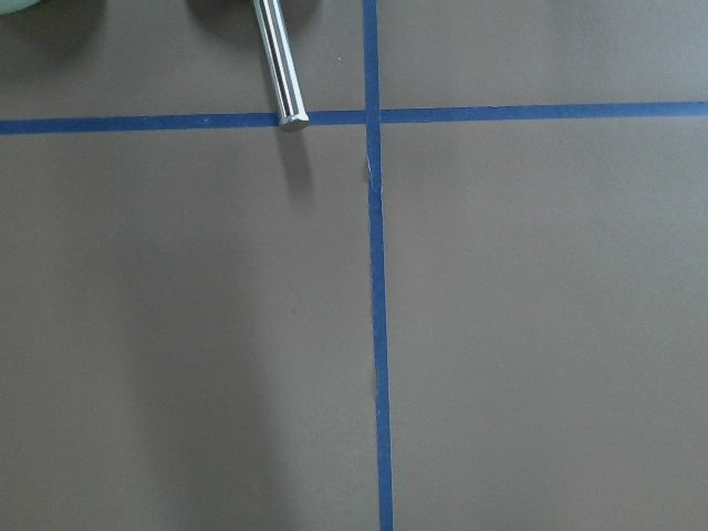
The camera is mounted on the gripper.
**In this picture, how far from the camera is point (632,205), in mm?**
380 millimetres or so.

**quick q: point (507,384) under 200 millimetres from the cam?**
no

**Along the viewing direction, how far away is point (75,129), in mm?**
Roughly 357 millimetres.

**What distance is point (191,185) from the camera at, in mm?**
Point (191,185) sits about 363 millimetres away.

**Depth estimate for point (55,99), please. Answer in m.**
The depth is 0.355 metres.

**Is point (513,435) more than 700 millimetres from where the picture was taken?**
no

